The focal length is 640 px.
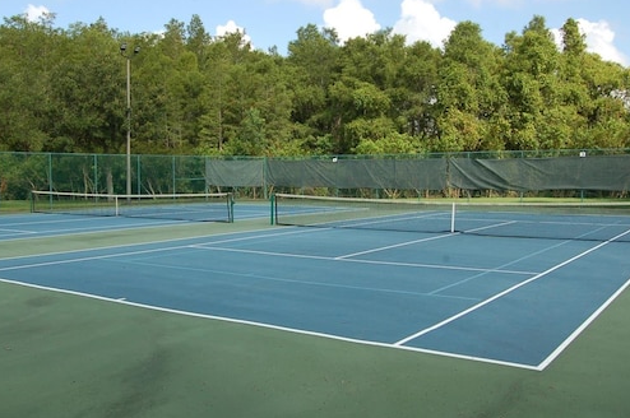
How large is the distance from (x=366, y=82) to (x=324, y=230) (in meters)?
35.1

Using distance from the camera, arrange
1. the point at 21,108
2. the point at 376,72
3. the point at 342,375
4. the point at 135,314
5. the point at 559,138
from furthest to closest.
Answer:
1. the point at 376,72
2. the point at 559,138
3. the point at 21,108
4. the point at 135,314
5. the point at 342,375

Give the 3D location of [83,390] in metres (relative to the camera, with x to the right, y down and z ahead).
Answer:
(-1.59, 1.25, 4.37)

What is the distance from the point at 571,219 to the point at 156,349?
17.4 m

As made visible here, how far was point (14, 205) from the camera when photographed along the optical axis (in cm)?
2527

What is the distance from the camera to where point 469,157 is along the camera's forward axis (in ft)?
94.9

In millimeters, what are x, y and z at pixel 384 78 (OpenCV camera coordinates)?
(5333, -10063, 49326)

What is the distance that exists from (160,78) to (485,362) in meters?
43.7

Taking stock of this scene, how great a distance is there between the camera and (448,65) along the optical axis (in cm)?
4577

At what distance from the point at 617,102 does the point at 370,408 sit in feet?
147

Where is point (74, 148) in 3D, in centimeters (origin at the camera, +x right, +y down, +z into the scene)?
(-1207, -304, 3173)

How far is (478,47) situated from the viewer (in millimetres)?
47745

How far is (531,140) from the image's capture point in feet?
119

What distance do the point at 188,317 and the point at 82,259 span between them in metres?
5.14

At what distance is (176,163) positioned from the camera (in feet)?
101

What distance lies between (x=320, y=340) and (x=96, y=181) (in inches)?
897

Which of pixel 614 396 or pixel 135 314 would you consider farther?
pixel 135 314

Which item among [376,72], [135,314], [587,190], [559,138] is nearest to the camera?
[135,314]

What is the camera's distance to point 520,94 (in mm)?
38132

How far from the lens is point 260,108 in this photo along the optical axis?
141 feet

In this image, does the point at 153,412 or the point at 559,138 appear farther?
the point at 559,138

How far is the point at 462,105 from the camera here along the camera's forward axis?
4035 cm

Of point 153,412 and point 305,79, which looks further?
point 305,79
